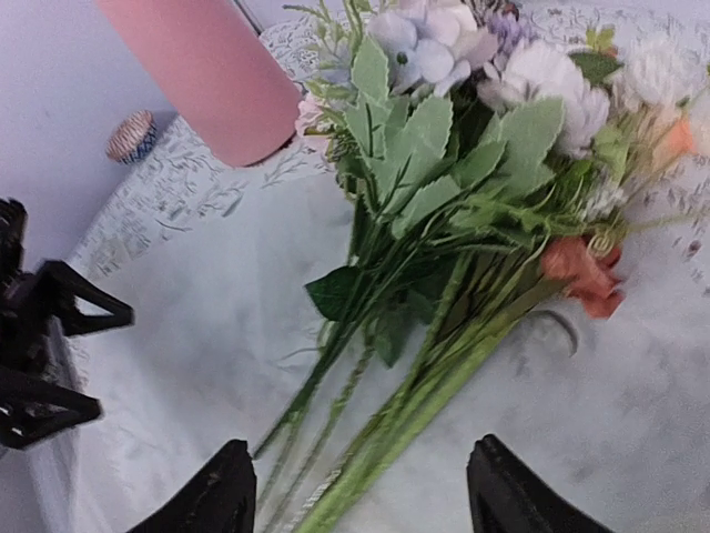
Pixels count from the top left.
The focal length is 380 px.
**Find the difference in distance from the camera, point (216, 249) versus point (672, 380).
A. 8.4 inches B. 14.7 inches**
A

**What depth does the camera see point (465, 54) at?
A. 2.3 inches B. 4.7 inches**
B

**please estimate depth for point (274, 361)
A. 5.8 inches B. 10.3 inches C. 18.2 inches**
B

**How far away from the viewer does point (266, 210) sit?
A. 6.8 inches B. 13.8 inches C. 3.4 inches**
B

